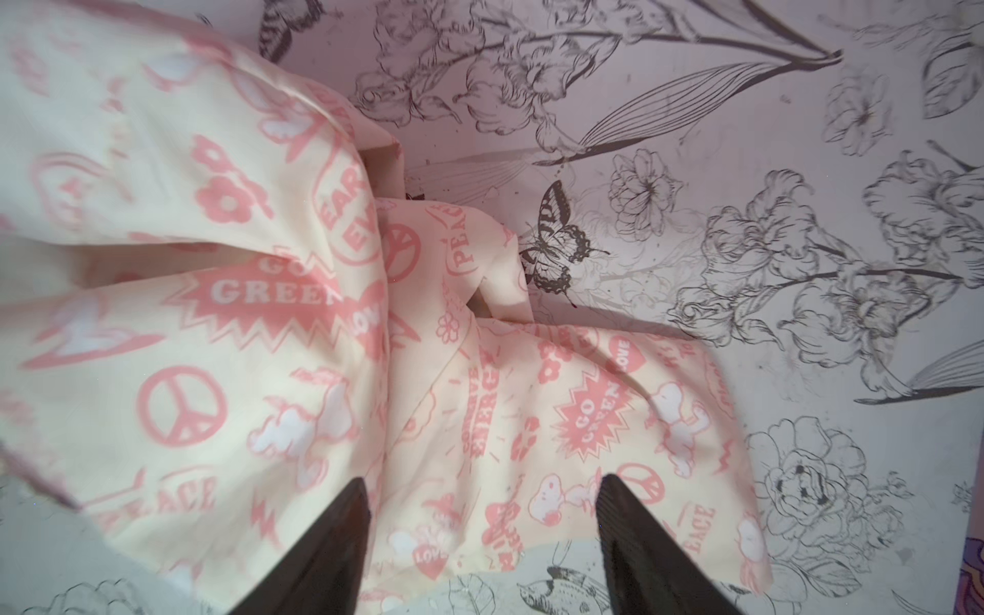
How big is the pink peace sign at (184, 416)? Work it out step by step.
True size ~ 3.0 cm
Edge pixels: (167, 368), (195, 443)
Apparent size = sqrt((195 - 167)**2 + (443 - 368)**2) = 80 px
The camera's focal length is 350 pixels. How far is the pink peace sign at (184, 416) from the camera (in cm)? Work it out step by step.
Distance from the camera = focal length * true size / apparent size = 350 * 3.0 / 80 = 13.1 cm
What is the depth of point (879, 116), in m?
0.27
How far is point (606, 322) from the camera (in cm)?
26.3
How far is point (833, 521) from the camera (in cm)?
26.8
